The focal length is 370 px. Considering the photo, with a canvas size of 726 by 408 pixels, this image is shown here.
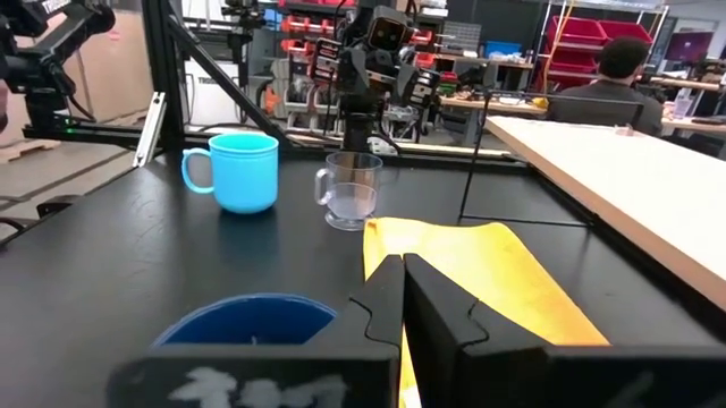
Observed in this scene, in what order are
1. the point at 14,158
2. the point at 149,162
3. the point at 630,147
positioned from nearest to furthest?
the point at 630,147, the point at 149,162, the point at 14,158

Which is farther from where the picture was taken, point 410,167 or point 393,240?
point 410,167

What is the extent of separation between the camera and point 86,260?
374 mm

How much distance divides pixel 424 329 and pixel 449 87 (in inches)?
120.89

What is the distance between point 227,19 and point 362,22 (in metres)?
2.995

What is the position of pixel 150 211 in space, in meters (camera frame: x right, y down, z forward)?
(-0.286, 0.010, 0.478)

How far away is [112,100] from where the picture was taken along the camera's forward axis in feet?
11.001

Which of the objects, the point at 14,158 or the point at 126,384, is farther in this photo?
the point at 14,158

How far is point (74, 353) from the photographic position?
27.3 cm

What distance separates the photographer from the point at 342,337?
58mm

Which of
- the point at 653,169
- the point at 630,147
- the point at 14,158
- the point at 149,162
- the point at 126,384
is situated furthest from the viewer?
the point at 14,158

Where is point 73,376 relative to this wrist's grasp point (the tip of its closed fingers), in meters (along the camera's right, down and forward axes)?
(-0.218, 0.104, 0.146)

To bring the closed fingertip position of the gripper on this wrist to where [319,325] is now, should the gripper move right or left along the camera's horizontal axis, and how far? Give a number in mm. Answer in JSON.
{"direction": "left", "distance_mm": 39}

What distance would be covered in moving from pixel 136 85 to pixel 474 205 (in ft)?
13.187

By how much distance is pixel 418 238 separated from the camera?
1.482 feet

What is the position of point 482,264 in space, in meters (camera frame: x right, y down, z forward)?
(0.133, 0.070, 0.416)

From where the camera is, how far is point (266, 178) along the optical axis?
1.570ft

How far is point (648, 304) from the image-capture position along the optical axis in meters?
0.387

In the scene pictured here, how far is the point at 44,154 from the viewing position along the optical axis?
2.911 meters

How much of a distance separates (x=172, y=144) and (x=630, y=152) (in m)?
0.743

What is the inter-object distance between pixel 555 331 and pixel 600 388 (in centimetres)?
33.9

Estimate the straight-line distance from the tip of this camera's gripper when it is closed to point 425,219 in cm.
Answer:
42.2

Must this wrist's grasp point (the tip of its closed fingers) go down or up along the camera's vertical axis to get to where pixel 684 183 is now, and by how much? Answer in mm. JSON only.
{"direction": "up", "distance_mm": 35}

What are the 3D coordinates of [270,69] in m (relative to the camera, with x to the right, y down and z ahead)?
(-0.892, -1.248, 3.380)

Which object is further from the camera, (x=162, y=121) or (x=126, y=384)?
(x=162, y=121)

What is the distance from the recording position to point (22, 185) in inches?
93.84

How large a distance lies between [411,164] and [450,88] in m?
2.383
